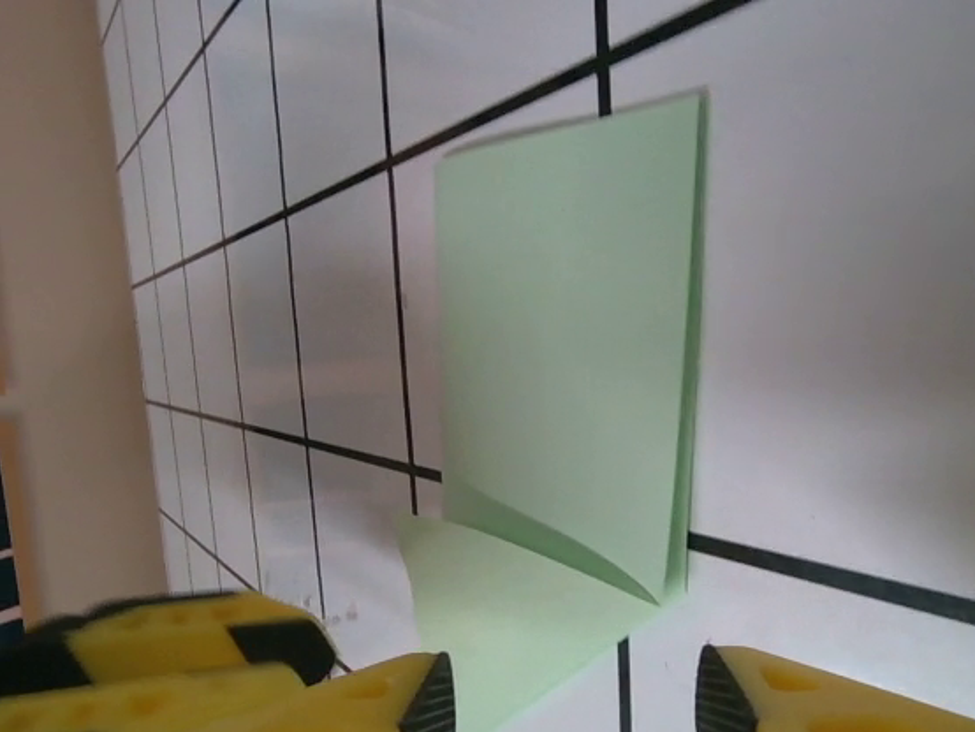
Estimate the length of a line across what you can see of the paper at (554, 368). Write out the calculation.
True size ≈ 14.9 cm
Opposite edges: (537, 697), (568, 124)
Apparent size = sqrt((568 - 537)^2 + (697 - 124)^2) = 574 px
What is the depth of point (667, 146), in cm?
13.6
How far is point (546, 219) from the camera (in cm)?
16.7
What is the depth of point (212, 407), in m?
0.439
